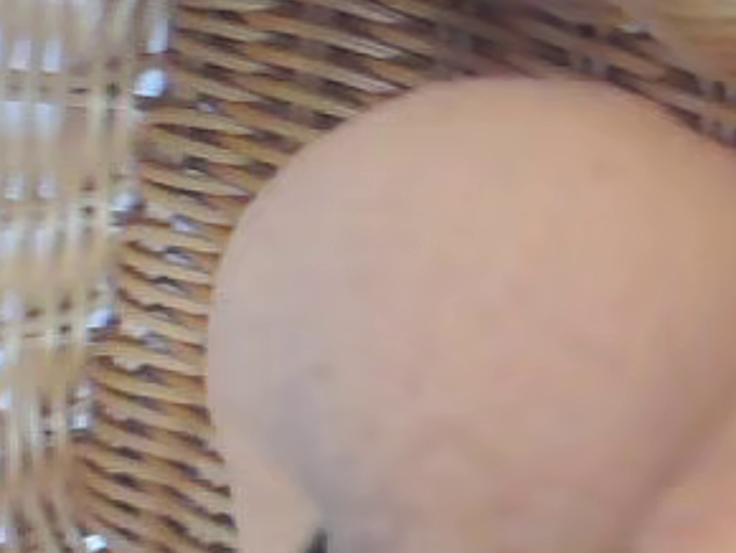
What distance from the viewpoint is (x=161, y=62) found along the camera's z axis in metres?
0.218

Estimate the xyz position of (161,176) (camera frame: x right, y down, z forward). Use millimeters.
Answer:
(-34, -17, 220)

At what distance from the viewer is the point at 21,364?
0.746 feet

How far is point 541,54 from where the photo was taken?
7.49 inches

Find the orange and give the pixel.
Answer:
[516, 374]

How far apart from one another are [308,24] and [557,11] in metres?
0.042

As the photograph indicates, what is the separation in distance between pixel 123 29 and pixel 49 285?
45 millimetres

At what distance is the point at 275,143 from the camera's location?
8.31 inches

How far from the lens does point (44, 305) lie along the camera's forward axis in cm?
22.5

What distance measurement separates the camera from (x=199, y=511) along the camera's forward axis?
22.5cm

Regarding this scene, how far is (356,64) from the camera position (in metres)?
0.203

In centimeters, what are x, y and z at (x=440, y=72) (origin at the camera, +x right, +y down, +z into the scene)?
(1.1, -3.1, 19.7)

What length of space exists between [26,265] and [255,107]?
47 millimetres

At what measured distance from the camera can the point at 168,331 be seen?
223 millimetres
